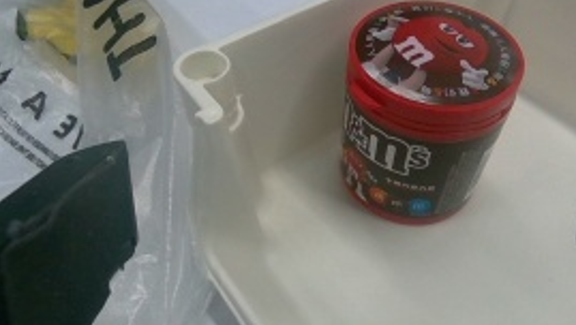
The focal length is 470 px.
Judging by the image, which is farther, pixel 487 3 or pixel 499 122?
pixel 487 3

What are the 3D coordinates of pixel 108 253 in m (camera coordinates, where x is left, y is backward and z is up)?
(0.029, -0.079, -0.015)

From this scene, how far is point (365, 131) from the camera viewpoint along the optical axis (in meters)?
0.17

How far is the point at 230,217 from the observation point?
174 millimetres

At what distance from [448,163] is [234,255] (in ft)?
0.29

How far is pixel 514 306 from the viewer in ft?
0.60

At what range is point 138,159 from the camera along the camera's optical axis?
0.19 m

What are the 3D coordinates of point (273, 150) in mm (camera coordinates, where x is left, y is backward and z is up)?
(6, -215, 6)

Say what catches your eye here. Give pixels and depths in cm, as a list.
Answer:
- white bin (292,56): 18.5 cm

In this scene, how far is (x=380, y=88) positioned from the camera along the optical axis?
6.10 inches

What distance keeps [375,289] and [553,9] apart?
0.16 metres

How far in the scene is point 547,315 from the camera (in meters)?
0.18

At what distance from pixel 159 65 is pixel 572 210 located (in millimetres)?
198

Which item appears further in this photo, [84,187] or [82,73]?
[82,73]

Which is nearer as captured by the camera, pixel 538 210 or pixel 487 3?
pixel 538 210

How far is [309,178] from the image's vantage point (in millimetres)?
221

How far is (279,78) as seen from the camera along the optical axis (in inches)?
7.39

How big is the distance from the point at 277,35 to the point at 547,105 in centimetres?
16.2
